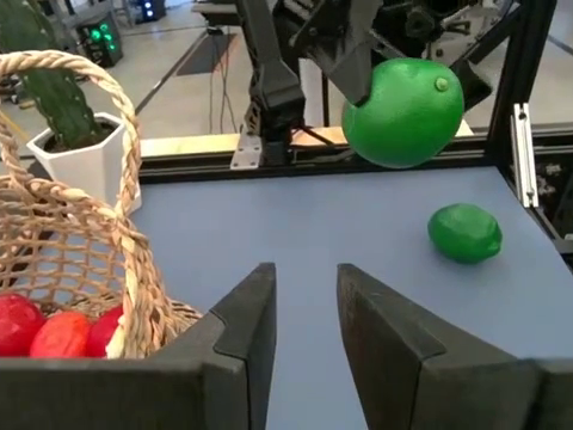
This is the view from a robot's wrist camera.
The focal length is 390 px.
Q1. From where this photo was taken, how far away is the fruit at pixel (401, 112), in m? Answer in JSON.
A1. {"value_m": 0.211}

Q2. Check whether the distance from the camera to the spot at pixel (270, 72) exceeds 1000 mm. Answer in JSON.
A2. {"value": false}

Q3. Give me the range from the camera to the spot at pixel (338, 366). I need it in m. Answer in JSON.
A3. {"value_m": 0.385}

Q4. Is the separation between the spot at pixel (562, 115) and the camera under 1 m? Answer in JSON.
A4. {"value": false}

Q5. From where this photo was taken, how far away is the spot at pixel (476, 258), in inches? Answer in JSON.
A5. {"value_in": 17.6}

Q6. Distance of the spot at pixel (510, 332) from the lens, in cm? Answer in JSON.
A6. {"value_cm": 39.7}

